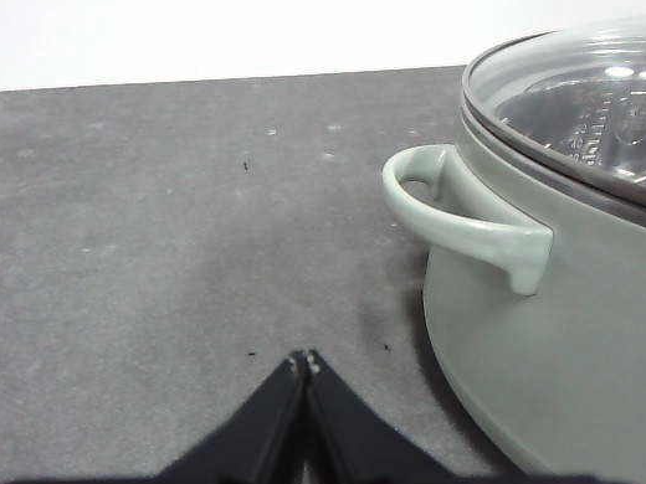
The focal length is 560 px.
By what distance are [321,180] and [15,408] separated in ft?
0.95

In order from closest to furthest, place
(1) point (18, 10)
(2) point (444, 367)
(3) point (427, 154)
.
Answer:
(3) point (427, 154)
(2) point (444, 367)
(1) point (18, 10)

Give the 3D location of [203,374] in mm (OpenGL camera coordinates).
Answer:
(-62, -69, -291)

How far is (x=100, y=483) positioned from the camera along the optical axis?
5.6cm

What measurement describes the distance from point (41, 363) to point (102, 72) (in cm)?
53.6

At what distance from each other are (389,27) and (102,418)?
25.10 inches

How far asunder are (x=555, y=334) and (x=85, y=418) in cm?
21.3

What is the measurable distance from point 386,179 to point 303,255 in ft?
0.61

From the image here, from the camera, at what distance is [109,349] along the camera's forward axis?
306 mm

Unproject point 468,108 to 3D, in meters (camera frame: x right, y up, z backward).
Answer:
(0.057, 0.053, -0.226)

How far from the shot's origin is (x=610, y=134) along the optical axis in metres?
0.31

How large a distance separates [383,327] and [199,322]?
0.11 meters

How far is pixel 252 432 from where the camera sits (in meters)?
0.09

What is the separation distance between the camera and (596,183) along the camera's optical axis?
0.17 m

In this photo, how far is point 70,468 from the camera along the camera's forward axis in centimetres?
24.3

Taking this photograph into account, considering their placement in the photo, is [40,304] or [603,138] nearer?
[603,138]

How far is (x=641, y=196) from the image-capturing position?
15.4cm

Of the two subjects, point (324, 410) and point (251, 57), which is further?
point (251, 57)

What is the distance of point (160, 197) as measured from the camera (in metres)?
0.46

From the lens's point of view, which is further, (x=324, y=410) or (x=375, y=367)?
(x=375, y=367)

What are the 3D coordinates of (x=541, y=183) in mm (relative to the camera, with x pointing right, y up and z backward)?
(69, 19, -182)

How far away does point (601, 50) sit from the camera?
30.3 centimetres

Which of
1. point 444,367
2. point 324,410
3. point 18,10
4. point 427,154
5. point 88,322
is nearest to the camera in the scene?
point 324,410
